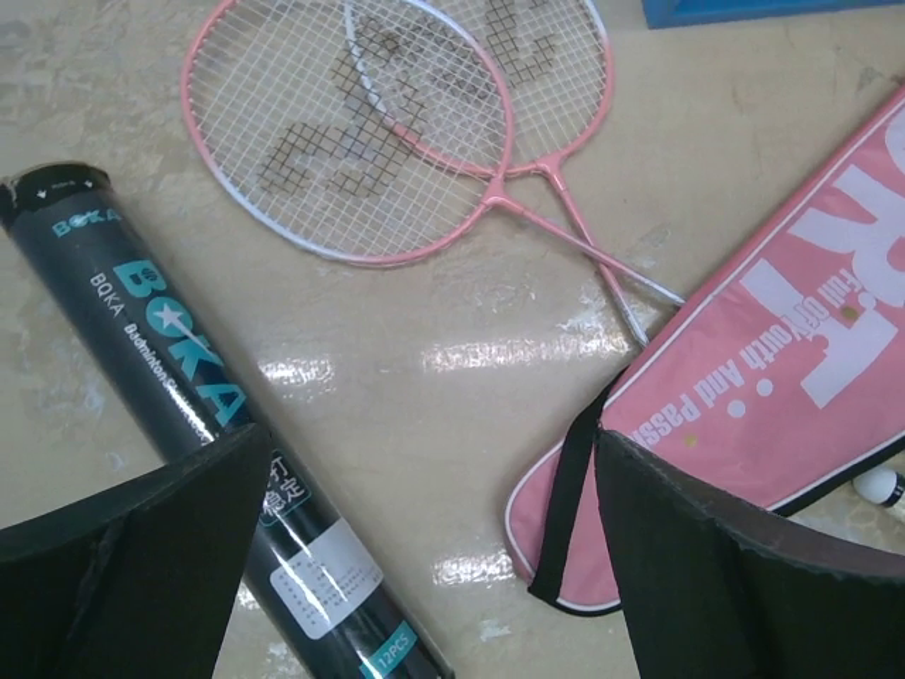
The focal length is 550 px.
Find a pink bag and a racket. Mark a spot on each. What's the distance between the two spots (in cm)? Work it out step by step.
Pink bag: pixel (765, 392), depth: about 36.5 cm
Racket: pixel (369, 184), depth: about 39.6 cm
Gap across the image: about 30.6 cm
Depth gap = 39.6 - 36.5 = 3.1 cm
Straight-line distance = sqrt(gap across the image^2 + depth gap^2) = sqrt(30.6^2 + 3.1^2) = 30.8 cm
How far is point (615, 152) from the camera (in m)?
0.425
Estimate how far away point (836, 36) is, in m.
0.459
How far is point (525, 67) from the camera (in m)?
0.425
